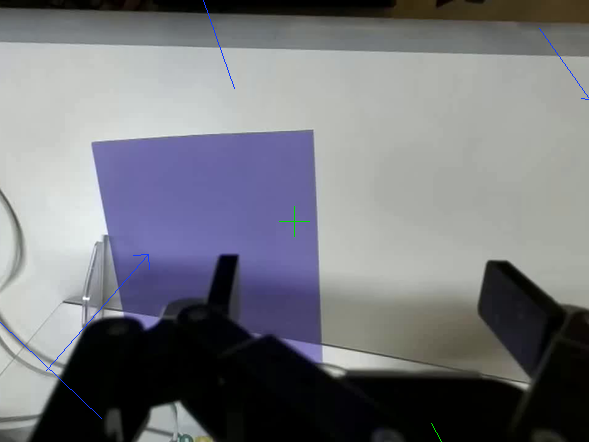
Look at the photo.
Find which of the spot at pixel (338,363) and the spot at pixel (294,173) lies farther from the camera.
The spot at pixel (338,363)

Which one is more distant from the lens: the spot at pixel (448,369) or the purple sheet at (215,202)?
The spot at pixel (448,369)

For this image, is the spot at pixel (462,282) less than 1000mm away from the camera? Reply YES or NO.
YES

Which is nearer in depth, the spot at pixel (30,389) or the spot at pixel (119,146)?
The spot at pixel (119,146)

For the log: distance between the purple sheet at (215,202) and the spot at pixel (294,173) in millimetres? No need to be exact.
Around 104mm

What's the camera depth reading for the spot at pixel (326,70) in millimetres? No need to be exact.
Around 504mm

